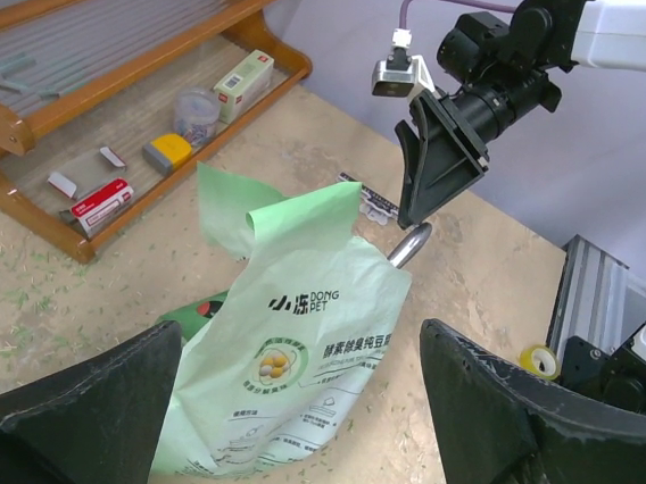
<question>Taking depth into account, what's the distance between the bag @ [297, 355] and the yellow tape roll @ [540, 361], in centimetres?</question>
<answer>I get 41.1 cm.</answer>
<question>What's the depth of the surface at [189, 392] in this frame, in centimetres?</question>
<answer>Around 27.0 cm.</answer>
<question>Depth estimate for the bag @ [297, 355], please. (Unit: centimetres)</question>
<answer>About 29.5 cm.</answer>
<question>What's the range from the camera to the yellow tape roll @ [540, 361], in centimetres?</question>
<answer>Maybe 56.4 cm.</answer>
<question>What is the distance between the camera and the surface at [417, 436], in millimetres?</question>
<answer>480 mm.</answer>
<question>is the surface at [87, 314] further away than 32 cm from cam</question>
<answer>yes</answer>
